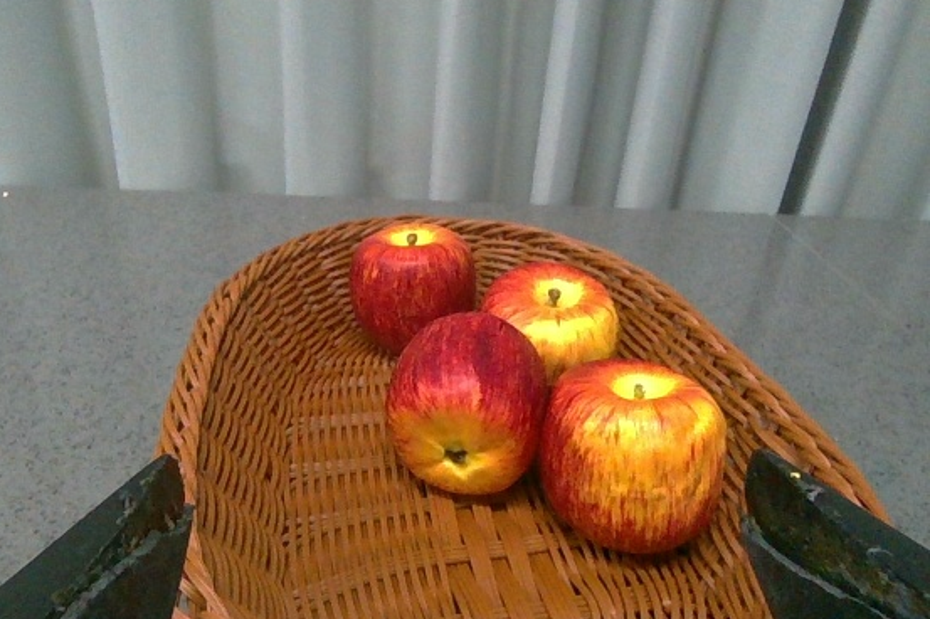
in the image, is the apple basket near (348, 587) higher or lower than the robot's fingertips The apple basket near (348, 587) is lower in the image.
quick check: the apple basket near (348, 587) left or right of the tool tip From what I can see, left.
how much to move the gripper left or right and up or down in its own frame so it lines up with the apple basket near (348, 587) Shift 2.4 centimeters to the left and 13.8 centimeters down.
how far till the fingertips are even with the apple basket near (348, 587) The apple basket near (348, 587): 8.6 centimeters.
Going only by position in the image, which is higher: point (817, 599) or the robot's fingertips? In the image, the robot's fingertips appear higher than point (817, 599).
